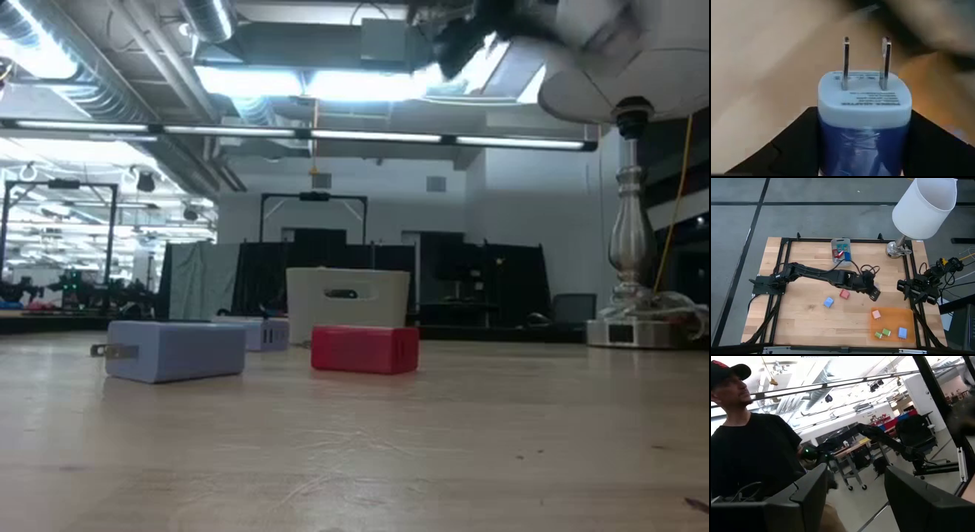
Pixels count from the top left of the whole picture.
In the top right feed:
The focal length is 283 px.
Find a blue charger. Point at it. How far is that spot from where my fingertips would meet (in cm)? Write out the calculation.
Where the fingertips would meet: pixel (857, 120), depth ≈ 11.0 cm
Blue charger: pixel (861, 128), depth ≈ 8.4 cm
Forward = object depth − fingertip depth = 8.4 − 11.0 = -2.6 cm
Right of the fingertips ≈ -0.1 cm
Down from the fingertips ≈ -0.2 cm
Total distance = √(forward² + right² + down²) = √((-2.6)² + (-0.1)² + (-0.2)²) = 2.6 cm
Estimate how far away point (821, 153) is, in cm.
9.3
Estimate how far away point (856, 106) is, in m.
0.084
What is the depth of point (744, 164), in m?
0.064
